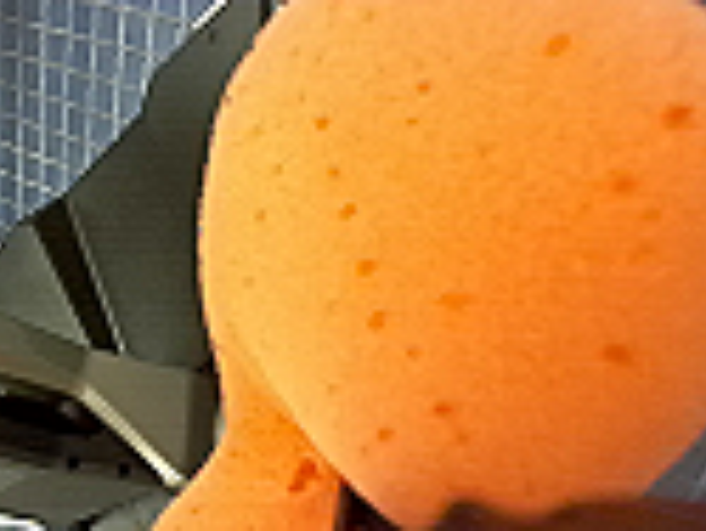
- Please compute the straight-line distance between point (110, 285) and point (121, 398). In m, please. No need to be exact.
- Close to 0.23 m.
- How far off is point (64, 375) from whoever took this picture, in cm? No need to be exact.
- Estimated at 28 cm.
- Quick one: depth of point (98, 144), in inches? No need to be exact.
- Approximately 30 in.
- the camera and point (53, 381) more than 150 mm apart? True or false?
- true
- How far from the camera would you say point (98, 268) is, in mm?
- 498 mm.
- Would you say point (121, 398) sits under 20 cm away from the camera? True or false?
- false
